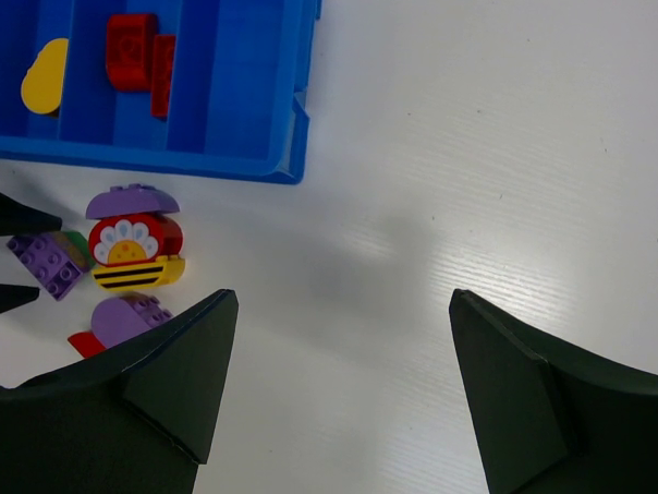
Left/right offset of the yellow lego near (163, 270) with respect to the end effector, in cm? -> 13.9 cm left.
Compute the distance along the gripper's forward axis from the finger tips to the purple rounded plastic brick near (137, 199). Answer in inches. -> 6.2 in.
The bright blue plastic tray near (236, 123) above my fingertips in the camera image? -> Yes.
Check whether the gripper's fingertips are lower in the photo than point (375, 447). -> No.
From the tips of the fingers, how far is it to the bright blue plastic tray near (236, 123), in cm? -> 24.8 cm.
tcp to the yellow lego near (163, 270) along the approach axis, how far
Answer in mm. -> 115 mm.
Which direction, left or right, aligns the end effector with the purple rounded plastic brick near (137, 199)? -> Left.
